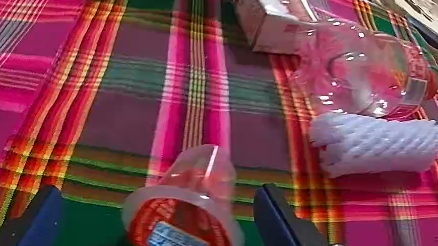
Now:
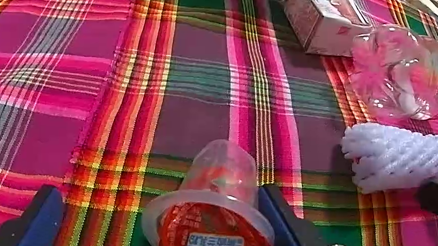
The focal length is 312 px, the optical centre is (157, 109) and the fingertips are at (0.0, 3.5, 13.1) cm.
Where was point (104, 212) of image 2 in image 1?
[28, 194]
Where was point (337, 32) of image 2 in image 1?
[284, 30]
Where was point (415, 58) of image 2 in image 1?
[361, 53]
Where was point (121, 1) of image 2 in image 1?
[72, 3]
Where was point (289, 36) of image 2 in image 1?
[236, 35]
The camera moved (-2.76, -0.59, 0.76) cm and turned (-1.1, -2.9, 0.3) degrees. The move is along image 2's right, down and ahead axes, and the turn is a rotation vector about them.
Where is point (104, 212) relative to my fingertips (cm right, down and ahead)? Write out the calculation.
Match in image 1: (28, 194)
Lens distortion: too large to triangulate
Estimated depth: about 12.0 cm
Right of the camera: about -2.1 cm
Down from the camera: about 4.1 cm
Offset = (right, down, depth) - fingertips = (-2.1, 4.1, 12.0) - (0.0, 3.5, 13.1) = (-2.1, 0.6, -1.1) cm
Between the fingers? maybe
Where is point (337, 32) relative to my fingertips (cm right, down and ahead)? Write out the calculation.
Match in image 1: (284, 30)
Lens distortion: too large to triangulate
Estimated depth: about 18.7 cm
Right of the camera: about 12.6 cm
Down from the camera: about -5.4 cm
Offset = (right, down, depth) - fingertips = (12.6, -5.4, 18.7) - (0.0, 3.5, 13.1) = (12.6, -8.9, 5.6) cm
Between the fingers? no
